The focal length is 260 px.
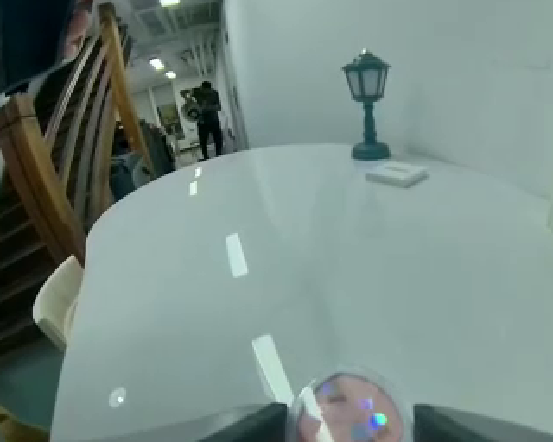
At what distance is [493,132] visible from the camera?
289 mm

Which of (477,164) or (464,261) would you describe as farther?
(477,164)

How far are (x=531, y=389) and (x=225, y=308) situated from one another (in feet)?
0.658

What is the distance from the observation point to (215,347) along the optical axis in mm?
156

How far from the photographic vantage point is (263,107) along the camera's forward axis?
1923 millimetres

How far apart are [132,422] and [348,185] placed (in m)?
0.346

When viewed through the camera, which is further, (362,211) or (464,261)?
(362,211)

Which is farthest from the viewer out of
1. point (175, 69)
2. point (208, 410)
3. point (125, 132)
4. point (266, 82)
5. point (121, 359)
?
point (175, 69)

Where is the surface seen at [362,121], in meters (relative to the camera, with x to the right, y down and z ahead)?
(0.208, -0.264, 0.651)

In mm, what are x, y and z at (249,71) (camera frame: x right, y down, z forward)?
(-259, -1217, 2134)

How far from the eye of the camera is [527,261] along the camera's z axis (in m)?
0.147

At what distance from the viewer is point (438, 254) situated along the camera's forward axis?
0.184 meters

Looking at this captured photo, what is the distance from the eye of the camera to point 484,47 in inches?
10.56

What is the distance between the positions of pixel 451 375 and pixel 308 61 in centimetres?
104.2

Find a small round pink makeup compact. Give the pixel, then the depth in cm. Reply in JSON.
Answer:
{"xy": [348, 427], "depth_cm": 7.8}

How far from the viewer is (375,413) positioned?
7.7 centimetres

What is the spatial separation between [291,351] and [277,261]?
3.79 inches

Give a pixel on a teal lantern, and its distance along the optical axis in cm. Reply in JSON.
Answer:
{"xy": [367, 102], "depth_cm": 43.9}

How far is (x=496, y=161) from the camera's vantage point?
11.50 inches
